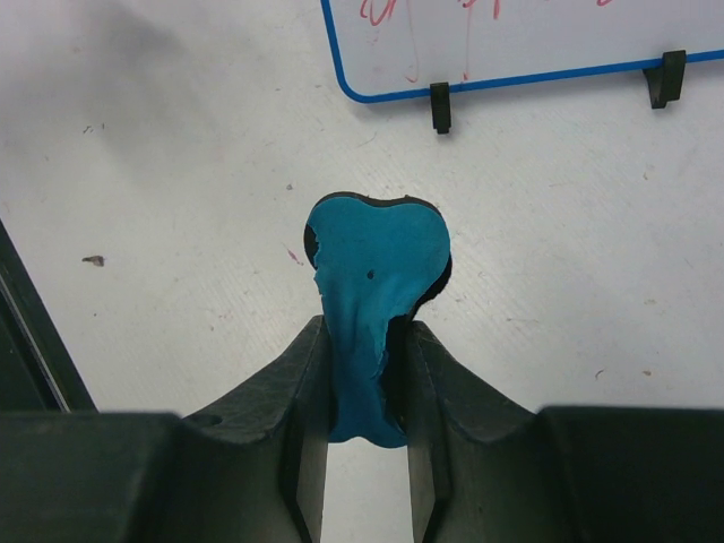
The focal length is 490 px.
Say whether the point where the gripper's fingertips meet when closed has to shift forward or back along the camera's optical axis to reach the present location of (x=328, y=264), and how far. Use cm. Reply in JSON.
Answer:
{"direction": "back", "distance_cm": 2.6}

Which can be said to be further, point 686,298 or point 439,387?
point 686,298

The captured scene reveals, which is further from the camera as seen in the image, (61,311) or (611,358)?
(61,311)

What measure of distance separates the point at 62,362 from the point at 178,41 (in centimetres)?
28.7

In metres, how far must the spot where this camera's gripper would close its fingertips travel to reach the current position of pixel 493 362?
0.202

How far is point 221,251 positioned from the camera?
0.384m

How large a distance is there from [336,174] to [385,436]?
0.268 meters

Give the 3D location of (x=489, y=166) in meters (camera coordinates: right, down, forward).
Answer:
(0.092, -0.076, 0.352)

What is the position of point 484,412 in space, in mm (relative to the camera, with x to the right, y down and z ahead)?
(20, 23, 79)

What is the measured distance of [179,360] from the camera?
37.5cm

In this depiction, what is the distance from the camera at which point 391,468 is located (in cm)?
32.8

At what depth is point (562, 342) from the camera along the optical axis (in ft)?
1.049

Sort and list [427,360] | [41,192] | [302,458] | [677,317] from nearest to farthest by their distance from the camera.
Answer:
[302,458] → [427,360] → [677,317] → [41,192]

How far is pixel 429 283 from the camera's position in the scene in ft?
0.404

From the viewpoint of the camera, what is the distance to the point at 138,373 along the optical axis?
0.380 m

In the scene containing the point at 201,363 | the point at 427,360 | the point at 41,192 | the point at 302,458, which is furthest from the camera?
the point at 41,192

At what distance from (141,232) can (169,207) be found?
3.0cm

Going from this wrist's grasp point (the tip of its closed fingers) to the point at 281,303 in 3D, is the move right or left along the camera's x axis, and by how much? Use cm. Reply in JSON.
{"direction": "left", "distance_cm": 6.1}

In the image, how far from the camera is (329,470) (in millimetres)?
337

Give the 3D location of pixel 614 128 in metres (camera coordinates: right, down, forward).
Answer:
(0.178, -0.101, 0.338)

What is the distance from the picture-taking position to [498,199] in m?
0.346

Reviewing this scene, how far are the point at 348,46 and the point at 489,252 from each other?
17.2 cm

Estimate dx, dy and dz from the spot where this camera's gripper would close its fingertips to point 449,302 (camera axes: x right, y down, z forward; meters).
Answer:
(0.059, 0.004, 0.190)

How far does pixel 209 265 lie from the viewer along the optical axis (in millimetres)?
384

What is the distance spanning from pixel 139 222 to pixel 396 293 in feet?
1.124

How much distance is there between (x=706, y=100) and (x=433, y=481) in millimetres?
371

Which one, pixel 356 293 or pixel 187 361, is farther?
pixel 187 361
